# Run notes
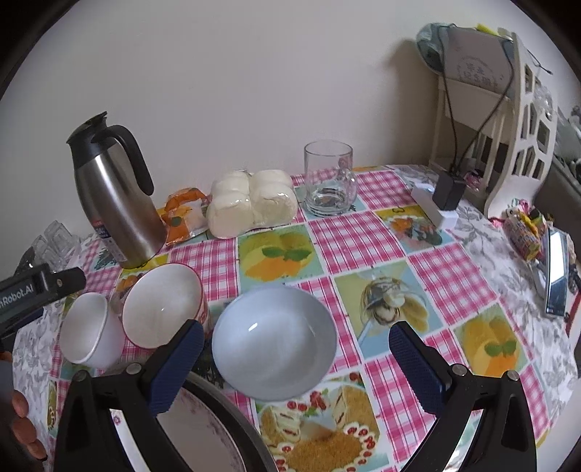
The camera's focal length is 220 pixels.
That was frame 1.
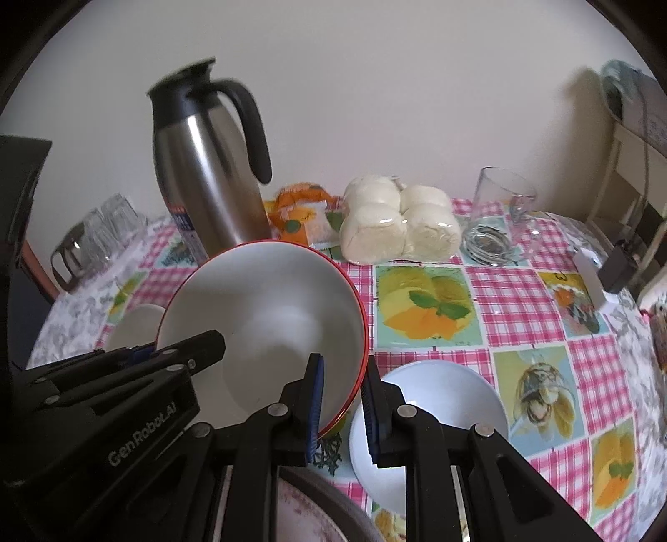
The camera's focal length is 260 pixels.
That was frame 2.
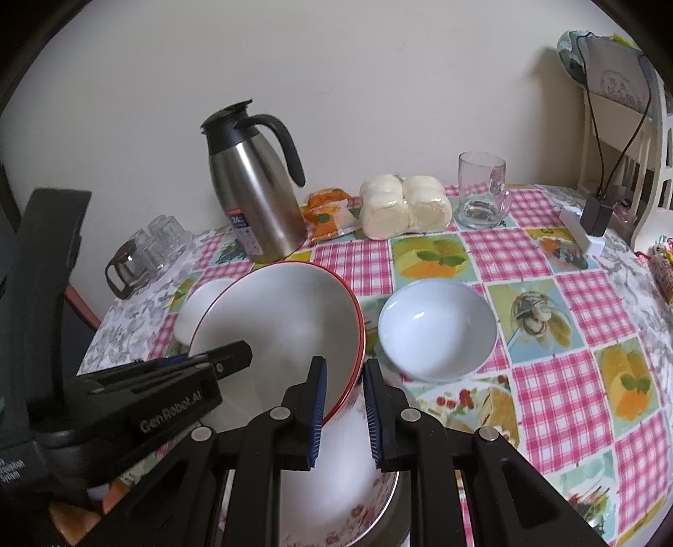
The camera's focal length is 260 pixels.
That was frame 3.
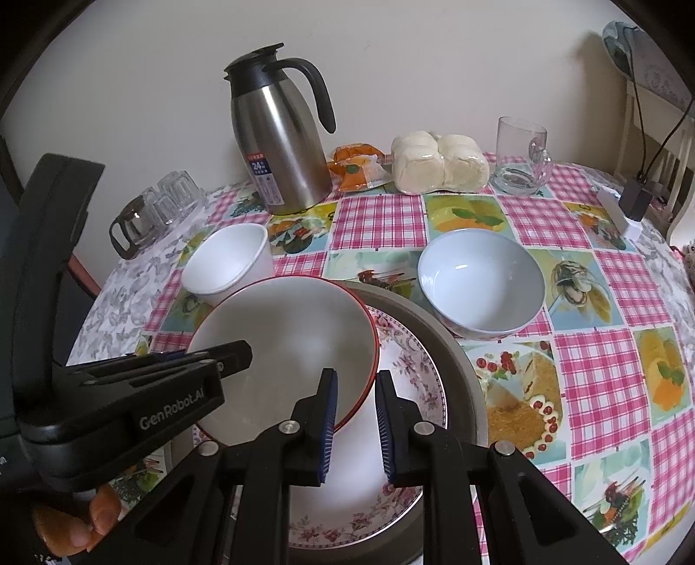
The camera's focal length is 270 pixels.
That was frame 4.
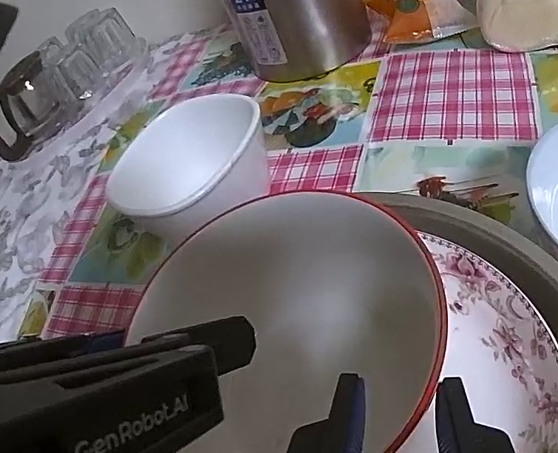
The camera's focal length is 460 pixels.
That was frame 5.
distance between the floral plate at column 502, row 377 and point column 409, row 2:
34 centimeters
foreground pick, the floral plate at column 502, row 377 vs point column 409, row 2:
the floral plate at column 502, row 377
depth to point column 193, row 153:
35 centimeters
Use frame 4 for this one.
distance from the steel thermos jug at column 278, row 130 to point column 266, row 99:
5 centimeters
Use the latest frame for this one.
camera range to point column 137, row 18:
65 centimeters
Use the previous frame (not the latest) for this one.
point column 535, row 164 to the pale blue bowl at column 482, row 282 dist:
24 centimeters
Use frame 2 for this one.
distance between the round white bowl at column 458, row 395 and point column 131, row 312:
34 centimeters
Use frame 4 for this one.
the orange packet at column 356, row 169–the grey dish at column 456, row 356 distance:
33 centimeters
